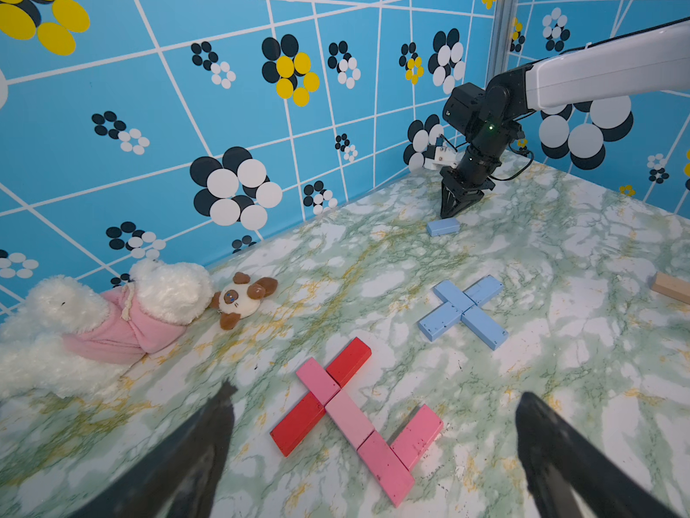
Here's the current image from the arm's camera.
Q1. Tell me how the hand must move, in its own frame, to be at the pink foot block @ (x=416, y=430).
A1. 54 mm to the right, 242 mm down, 143 mm forward

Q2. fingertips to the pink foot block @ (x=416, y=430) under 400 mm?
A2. Yes

